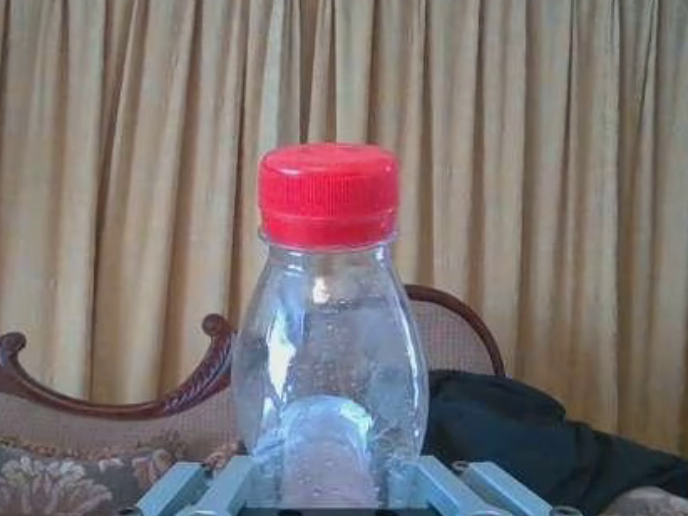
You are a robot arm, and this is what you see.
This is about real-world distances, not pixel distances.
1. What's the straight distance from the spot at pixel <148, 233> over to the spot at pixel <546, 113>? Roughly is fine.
1.5 m
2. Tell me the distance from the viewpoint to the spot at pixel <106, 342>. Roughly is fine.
2.3 m
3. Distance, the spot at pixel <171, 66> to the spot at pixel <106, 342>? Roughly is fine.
1.0 m
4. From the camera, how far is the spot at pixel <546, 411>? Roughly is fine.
1.3 m
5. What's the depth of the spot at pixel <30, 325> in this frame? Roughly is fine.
2.2 m
